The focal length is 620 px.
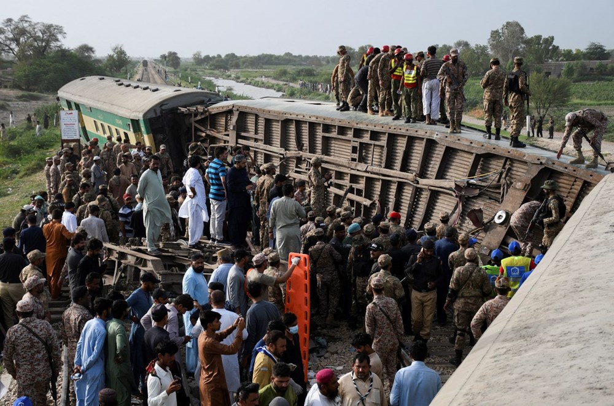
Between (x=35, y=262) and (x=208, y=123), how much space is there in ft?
32.9

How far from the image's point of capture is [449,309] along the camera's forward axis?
33.9 ft

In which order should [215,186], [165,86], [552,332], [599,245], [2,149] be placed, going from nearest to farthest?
[552,332], [599,245], [215,186], [165,86], [2,149]

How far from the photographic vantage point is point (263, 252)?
28.8 ft

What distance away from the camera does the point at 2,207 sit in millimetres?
21969

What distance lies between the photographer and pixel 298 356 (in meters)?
6.57

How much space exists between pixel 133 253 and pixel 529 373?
903 centimetres

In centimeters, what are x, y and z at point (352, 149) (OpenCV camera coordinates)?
(99, -117, 1373)

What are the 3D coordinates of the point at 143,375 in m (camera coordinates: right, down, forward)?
(-1.84, 1.94, 7.04)

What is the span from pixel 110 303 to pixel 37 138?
32938mm

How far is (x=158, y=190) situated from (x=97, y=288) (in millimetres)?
2837

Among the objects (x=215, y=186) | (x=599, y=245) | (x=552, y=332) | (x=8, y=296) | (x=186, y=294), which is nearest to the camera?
(x=552, y=332)

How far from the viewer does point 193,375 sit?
8.39m

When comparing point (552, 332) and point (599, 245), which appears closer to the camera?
point (552, 332)

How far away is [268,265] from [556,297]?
5.28m

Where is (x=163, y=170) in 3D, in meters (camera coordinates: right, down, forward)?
(-3.79, -0.87, 16.50)

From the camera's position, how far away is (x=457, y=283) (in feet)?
27.6

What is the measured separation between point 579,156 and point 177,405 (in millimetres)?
7269

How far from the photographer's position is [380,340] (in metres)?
7.44

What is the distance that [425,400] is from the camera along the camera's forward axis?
19.1ft

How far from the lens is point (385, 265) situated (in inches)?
320

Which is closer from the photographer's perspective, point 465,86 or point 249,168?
point 249,168

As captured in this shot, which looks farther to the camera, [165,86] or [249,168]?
[165,86]
